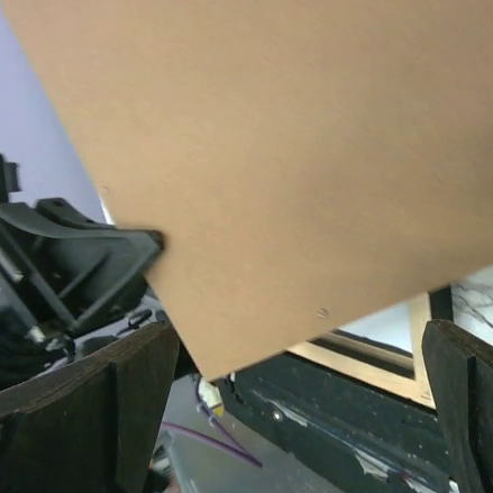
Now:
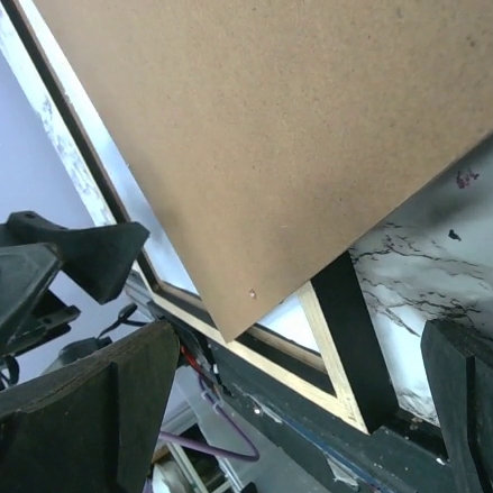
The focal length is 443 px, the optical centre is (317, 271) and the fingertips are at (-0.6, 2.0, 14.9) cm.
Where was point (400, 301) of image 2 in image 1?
[488, 302]
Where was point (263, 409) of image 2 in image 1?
[285, 413]
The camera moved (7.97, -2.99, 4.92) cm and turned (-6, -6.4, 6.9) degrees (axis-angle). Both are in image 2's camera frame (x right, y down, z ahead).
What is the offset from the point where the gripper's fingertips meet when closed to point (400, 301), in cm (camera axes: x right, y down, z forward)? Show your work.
Same point in image 1: (488, 302)
Lens distortion: small
Without the rotation = (488, 302) rotated by (6, 6.4, -6.9) degrees = (548, 231)
Parallax in x = 548 − 400 = 148 px
Pixels from centre = 548 − 317 = 231 px
Depth = (focal length × move right − pixels from centre × move ahead) / parallax = (443 × 7.97 − 231 × 4.92) / 148 = (3530.71 − 1136.52) / 148 = 2394.19 / 148 = 16.2 cm
Right of the camera = (x − centre x) × depth / focal length = (400 − 317) × 16.2 / 443 = 3.0 cm
Down from the camera = (y − centre y) × depth / focal length = (301 − 271) × 16.2 / 443 = 1.1 cm
From the fingertips = (right, down, depth) − fingertips = (3.0, 1.1, 16.2) − (-0.6, 2.0, 14.9) = (3.6, -0.9, 1.3) cm
Would the fingertips close on that exact spot? maybe
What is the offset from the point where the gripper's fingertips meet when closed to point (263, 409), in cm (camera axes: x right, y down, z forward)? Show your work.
Same point in image 1: (285, 413)
Lens distortion: small
Without the rotation = (285, 413) rotated by (6, 6.4, -6.9) degrees = (349, 363)
Parallax in x = 349 − 263 = 86 px
Pixels from centre = 349 − 317 = 32 px
Depth = (focal length × move right − pixels from centre × move ahead) / parallax = (443 × 7.97 − 32 × 4.92) / 86 = (3530.71 − 157.44) / 86 = 3373.27 / 86 = 39.2 cm
Right of the camera = (x − centre x) × depth / focal length = (263 − 317) × 39.2 / 443 = -4.8 cm
Down from the camera = (y − centre y) × depth / focal length = (409 − 271) × 39.2 / 443 = 12.2 cm
From the fingertips = (right, down, depth) − fingertips = (-4.8, 12.2, 39.2) − (-0.6, 2.0, 14.9) = (-4.2, 10.2, 24.3) cm
Would the fingertips close on that exact spot? no
